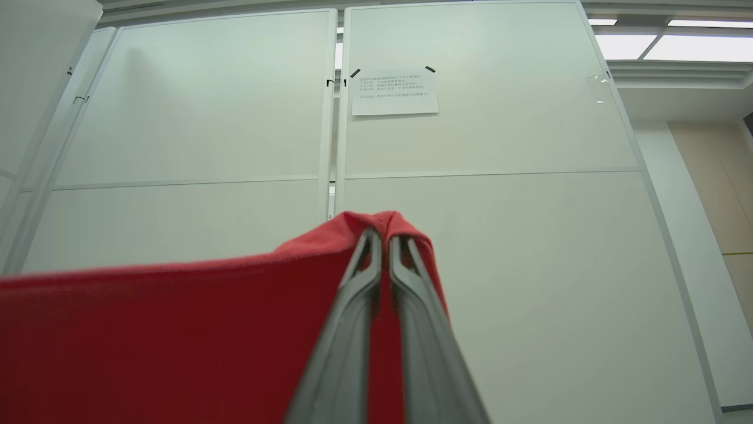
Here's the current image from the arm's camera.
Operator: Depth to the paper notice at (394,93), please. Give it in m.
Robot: Around 1.066 m.
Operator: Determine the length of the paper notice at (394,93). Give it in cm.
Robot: Around 30.8 cm.
